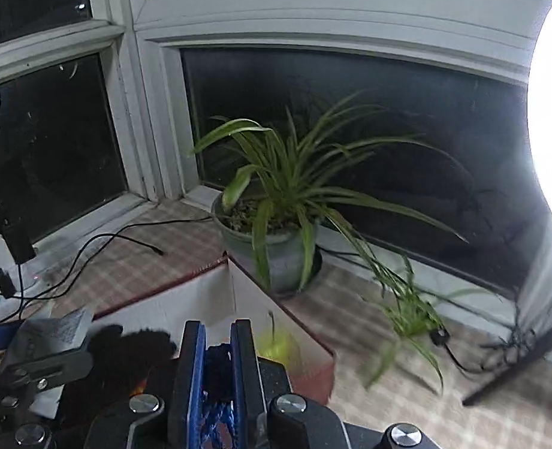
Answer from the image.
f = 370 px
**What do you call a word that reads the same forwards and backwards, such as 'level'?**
A word that reads the same in both directions is called a palindrome.

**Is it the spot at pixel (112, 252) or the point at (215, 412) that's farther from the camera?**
spot at pixel (112, 252)

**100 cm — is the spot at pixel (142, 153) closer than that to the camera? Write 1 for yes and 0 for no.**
1

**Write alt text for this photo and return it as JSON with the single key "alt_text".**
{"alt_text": "A robot gripper in front of an open box, with a leafy potted plant and black cables beside white-framed windows."}

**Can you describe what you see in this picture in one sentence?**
A potted plant with long, narrow green leaves stands on a checked cloth by dark windows, behind an open box with a white inside and reddish edges, with my gripper in the foreground.

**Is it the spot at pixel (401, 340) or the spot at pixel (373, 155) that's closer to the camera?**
spot at pixel (401, 340)

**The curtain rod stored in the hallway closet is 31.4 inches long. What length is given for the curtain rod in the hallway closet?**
The curtain rod is given as 31.4 inches long.

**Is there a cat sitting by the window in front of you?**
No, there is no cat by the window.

